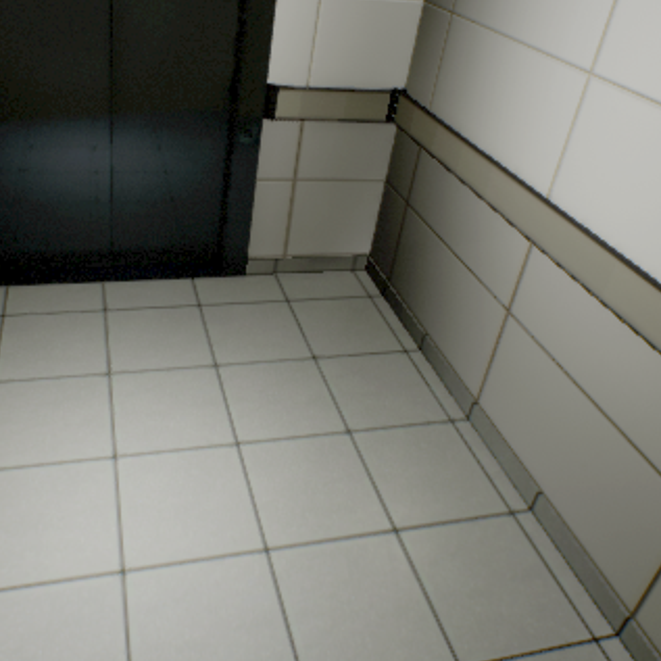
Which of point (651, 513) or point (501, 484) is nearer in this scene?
point (651, 513)

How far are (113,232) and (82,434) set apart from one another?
4.31 ft

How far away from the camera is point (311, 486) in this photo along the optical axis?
2758 millimetres

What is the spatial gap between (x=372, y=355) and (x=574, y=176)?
142cm

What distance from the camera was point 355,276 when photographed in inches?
161

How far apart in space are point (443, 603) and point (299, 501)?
604 mm

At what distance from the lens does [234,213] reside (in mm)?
3615

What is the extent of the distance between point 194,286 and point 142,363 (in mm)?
721

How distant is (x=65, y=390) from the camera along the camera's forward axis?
2914 mm

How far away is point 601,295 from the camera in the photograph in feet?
7.60

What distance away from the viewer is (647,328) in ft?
7.09

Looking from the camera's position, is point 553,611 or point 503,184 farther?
point 503,184

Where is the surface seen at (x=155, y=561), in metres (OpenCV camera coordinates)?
(-0.61, 0.77, 2.37)

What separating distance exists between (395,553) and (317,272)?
1898 millimetres

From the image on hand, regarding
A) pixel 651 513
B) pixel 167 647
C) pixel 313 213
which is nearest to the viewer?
pixel 167 647

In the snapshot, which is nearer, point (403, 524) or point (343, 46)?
point (403, 524)

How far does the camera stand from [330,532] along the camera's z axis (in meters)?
2.61

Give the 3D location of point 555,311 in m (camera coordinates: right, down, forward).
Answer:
(0.83, -0.09, 2.62)

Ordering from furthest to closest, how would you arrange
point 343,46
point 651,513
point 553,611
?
1. point 343,46
2. point 553,611
3. point 651,513

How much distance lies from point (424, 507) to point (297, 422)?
0.63 meters

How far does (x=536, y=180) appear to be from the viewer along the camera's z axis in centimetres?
262

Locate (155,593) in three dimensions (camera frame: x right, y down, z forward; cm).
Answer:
(-59, 84, 229)

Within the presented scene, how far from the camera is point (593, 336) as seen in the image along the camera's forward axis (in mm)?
2453
